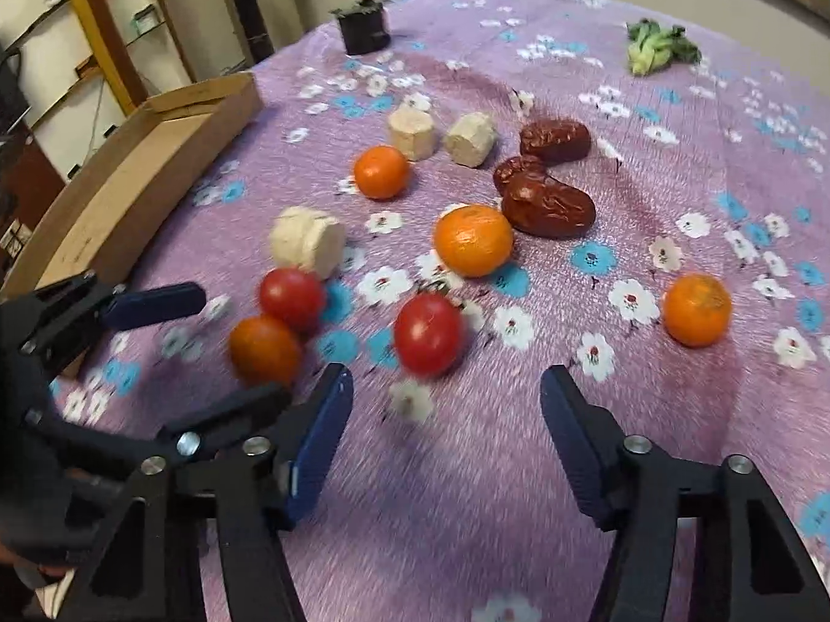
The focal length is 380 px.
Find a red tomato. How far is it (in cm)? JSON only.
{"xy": [427, 339], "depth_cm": 14.1}
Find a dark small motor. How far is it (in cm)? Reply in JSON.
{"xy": [362, 23], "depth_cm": 34.8}
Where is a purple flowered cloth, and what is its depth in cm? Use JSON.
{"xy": [448, 533], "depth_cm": 11.6}
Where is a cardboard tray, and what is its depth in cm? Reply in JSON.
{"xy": [212, 115], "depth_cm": 24.6}
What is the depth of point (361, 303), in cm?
17.9
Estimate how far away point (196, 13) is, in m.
1.326
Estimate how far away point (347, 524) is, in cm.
11.9
